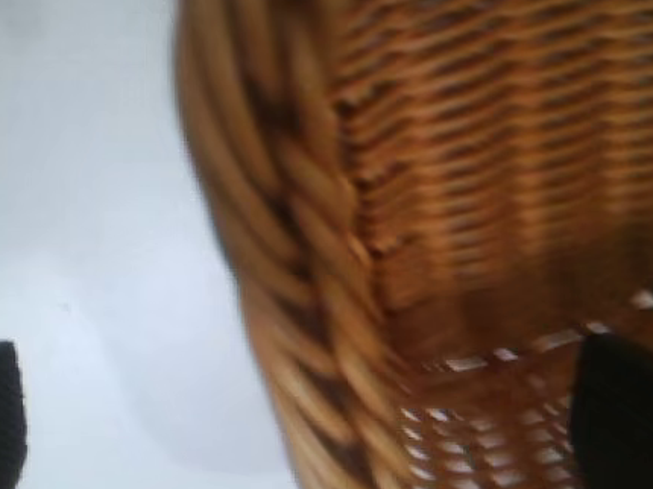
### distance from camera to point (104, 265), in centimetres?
11.8 cm

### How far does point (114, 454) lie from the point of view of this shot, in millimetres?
136 mm

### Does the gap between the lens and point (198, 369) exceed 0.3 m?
No

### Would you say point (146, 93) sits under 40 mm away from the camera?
No

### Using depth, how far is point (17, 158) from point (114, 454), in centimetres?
5.6 cm

